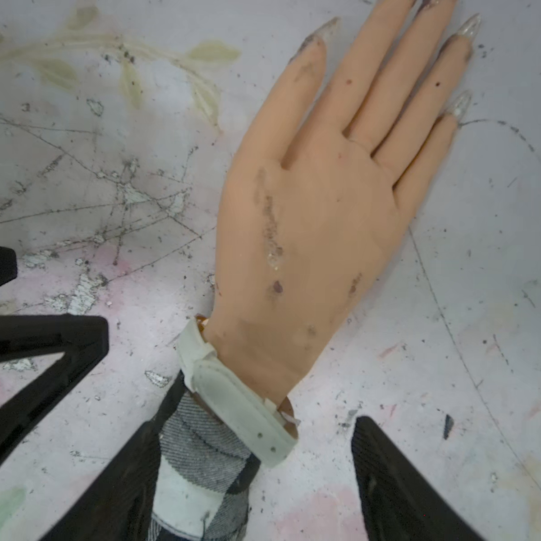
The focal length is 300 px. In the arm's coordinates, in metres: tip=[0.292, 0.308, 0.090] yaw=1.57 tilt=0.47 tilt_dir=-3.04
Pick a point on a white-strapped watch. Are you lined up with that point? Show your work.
White-strapped watch: pixel (246, 412)
Spot straight below the gripper: (257, 409)
Gap right in the picture ~ -0.004 m
Gap up in the picture ~ -0.001 m
Picture right, in the arm's axes = (cos(yaw), sin(yaw)) = (cos(1.57), sin(1.57)) = (0.001, 1.000)
Picture up, in the arm's axes = (-sin(yaw), cos(yaw)) = (-1.000, 0.001)
Move = gap right * picture right + gap up * picture up = -0.004 * (0.001, 1.000) + (-0.001) * (-1.000, 0.001) = (0.001, -0.004) m
Target = tip + move = (0.292, 0.308) + (0.001, -0.004) = (0.293, 0.304) m
Distance to move = sqrt(0.001**2 + (-0.004)**2) = 0.004 m
Lined up (within 0.02 m)? 0.004 < 0.02, so yes
